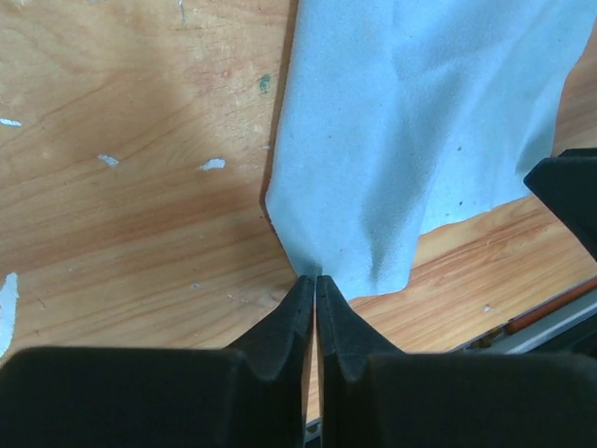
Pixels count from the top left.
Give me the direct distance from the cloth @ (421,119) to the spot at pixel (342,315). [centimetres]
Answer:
Estimated: 7.2 cm.
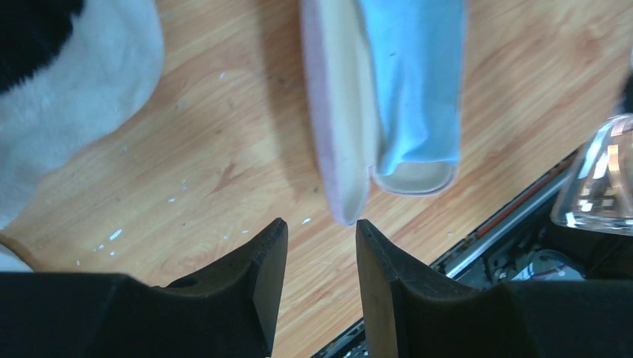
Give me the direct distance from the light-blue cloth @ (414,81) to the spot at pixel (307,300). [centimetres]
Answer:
Estimated: 19.8 cm.
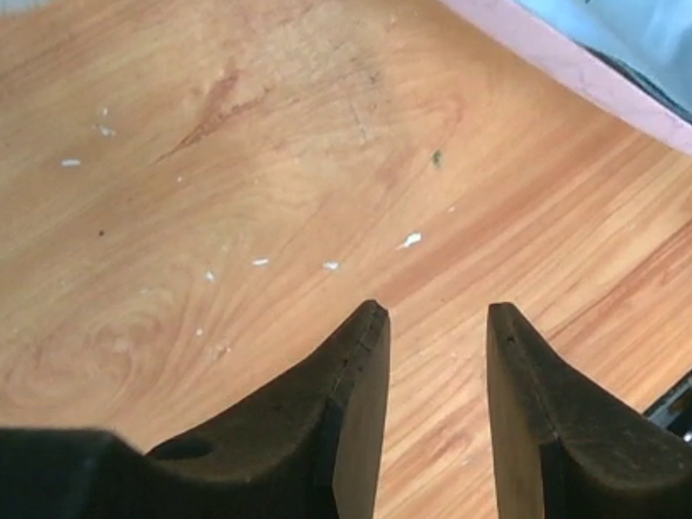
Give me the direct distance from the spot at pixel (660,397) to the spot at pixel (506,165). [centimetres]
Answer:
Estimated: 15.0 cm.
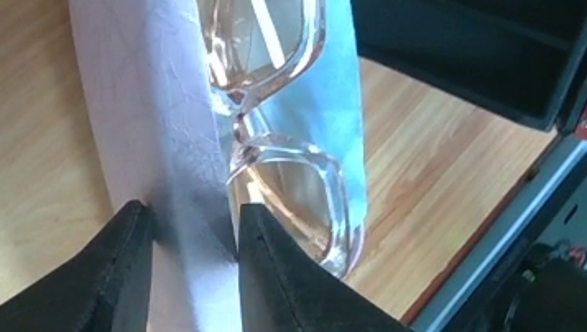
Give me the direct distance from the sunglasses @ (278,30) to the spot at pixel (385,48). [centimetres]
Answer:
Estimated: 4.7 cm.
